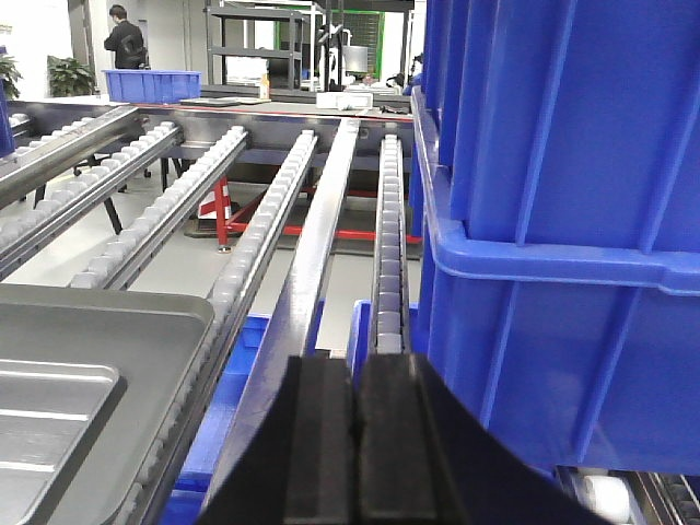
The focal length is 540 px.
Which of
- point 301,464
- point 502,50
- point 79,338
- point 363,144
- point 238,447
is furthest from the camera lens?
point 363,144

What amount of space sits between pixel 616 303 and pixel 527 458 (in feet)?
0.430

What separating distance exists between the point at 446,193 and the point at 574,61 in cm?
12.5

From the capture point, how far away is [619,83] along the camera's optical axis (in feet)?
0.834

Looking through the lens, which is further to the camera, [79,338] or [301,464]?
[79,338]

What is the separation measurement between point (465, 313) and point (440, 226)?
0.051 meters

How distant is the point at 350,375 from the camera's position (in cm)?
10.3

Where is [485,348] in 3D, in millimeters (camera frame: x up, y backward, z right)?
(-62, -321, 80)

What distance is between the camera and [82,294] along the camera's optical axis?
0.464 metres

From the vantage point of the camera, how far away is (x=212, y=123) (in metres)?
1.174

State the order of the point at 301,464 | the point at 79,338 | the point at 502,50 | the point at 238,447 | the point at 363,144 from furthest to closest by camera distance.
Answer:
1. the point at 363,144
2. the point at 79,338
3. the point at 238,447
4. the point at 502,50
5. the point at 301,464

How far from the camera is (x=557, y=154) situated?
27.1cm

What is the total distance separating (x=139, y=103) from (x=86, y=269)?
0.817m

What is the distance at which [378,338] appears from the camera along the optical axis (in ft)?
1.561

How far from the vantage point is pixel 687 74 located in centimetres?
25.0

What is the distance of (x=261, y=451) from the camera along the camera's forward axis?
3.24 inches

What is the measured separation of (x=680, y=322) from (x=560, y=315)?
6.6cm

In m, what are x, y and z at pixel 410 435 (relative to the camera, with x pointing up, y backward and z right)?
(-0.030, -0.085, 0.010)

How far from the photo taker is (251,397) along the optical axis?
36.7 centimetres

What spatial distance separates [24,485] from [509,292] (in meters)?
0.308

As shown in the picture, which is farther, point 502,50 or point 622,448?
point 622,448

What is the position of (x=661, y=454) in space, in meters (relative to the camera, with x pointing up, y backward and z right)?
(-0.137, -0.355, 0.203)

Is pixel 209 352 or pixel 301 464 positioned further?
pixel 209 352
